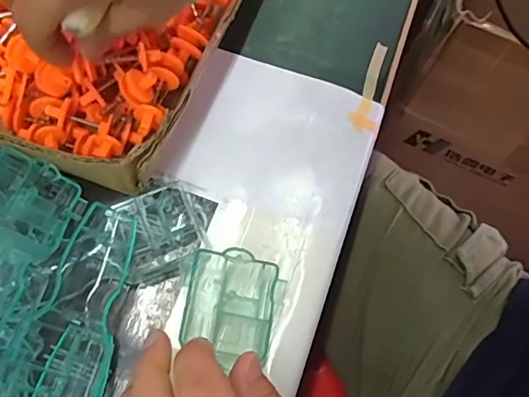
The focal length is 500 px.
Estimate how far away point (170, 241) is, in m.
0.294
